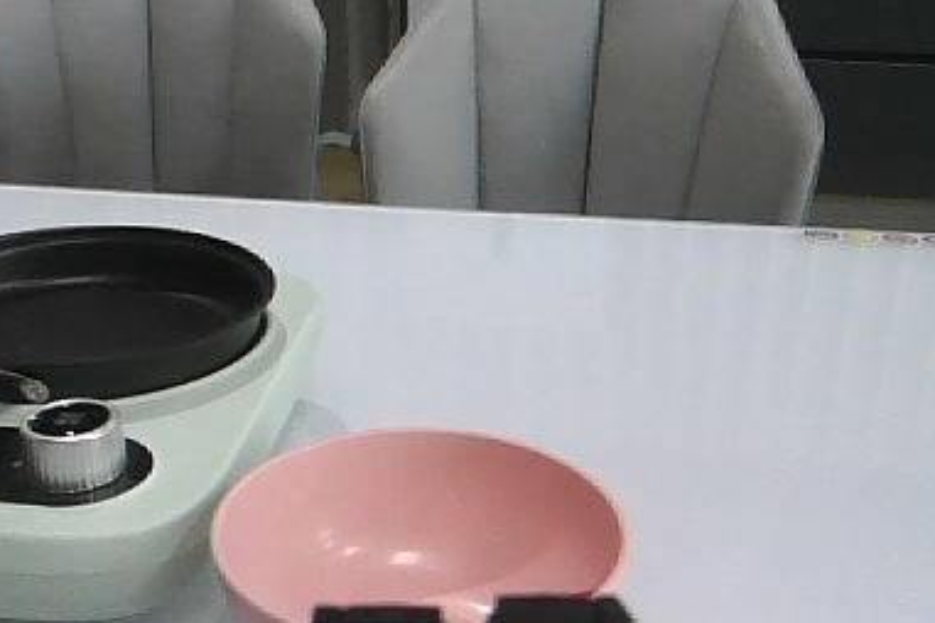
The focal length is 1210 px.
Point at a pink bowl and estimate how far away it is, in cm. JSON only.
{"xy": [415, 518], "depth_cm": 44.0}
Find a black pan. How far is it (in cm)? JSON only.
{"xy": [89, 310], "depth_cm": 55.4}
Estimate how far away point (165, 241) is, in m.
0.585
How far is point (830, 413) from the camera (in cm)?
60.9
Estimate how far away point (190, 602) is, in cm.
44.2
